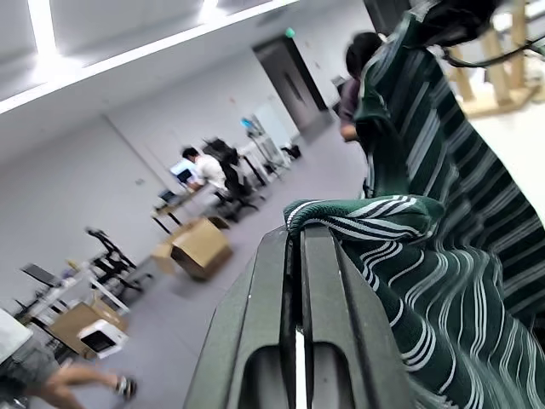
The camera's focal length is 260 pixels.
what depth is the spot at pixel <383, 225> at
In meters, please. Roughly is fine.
Roughly 0.10 meters
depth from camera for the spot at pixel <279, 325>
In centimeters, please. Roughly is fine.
Roughly 6 centimeters
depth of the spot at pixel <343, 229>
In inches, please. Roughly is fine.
Roughly 4 inches
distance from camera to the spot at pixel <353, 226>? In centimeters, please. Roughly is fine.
Roughly 10 centimeters
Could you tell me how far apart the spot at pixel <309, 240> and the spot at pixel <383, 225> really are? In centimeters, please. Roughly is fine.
Roughly 4 centimeters
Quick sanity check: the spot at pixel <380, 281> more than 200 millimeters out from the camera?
No
